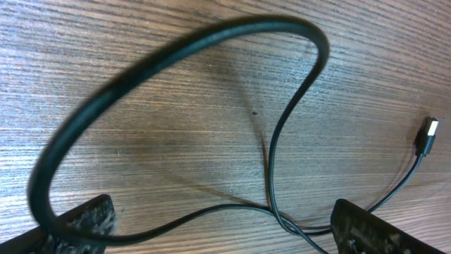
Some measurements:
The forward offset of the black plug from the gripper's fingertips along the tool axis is 3.8 inches.
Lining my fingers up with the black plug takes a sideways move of 6.6 inches right.
